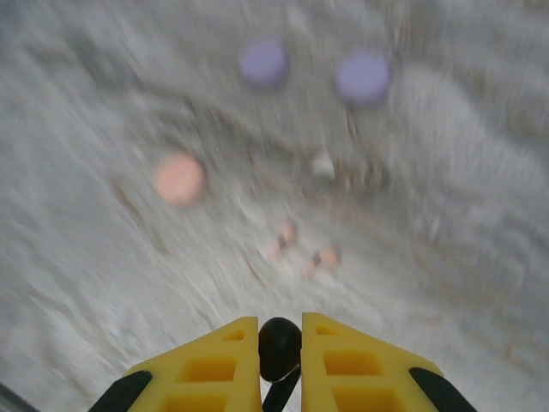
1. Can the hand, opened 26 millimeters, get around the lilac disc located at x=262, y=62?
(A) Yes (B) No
B
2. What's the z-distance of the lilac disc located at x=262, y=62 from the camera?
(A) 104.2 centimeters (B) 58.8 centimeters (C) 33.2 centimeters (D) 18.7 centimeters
C
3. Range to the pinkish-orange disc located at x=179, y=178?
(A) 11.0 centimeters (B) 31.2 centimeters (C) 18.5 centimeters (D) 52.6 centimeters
B
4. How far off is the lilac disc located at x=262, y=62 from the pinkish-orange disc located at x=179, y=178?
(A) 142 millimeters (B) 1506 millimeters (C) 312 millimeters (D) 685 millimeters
A
